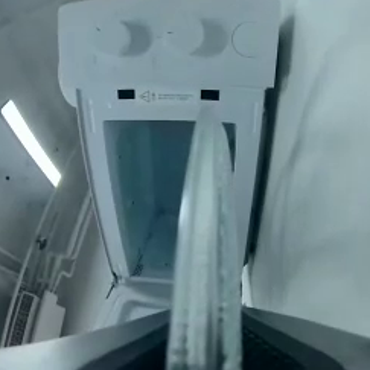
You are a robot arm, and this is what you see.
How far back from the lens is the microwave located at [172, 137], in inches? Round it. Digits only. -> 21
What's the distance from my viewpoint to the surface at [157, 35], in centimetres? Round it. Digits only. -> 21
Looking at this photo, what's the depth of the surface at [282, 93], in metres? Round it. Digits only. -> 0.23
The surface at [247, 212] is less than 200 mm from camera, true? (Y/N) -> N
